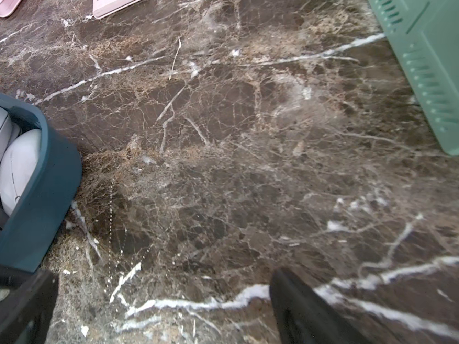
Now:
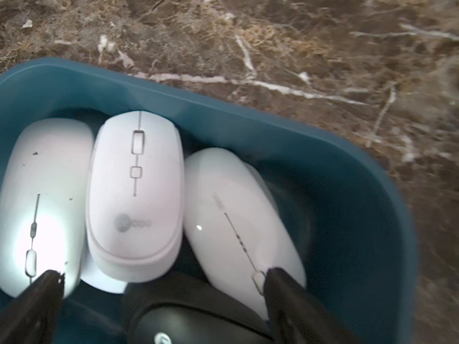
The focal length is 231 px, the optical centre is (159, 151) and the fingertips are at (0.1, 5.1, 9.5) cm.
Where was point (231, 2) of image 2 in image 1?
[85, 39]
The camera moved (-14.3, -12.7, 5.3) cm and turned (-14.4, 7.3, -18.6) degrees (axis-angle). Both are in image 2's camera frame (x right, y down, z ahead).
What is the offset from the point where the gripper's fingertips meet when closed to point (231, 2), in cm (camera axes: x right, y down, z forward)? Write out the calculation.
In image 1: (85, 39)
Lens distortion: small
Without the rotation = (85, 39) rotated by (14.4, -7.3, 18.6) degrees = (94, -81)
Parallax in x = 94 − 231 = -137 px
Pixels from centre = 94 − 159 = -65 px
Depth = (focal length × move right − pixels from centre × move ahead) ÷ parallax = (231 × (-14.3) − (-65) × 5.3) ÷ (-137) = (-3303.3 − (-344.5)) ÷ (-137) = -2958.8 ÷ (-137) = 21.6 cm
Right of the camera ≈ 6.7 cm
Down from the camera ≈ -13.0 cm
Offset = (right, down, depth) − fingertips = (6.7, -13.0, 21.6) − (0.1, 5.1, 9.5) = (6.6, -18.1, 12.1) cm
Would the fingertips close on that exact spot? no
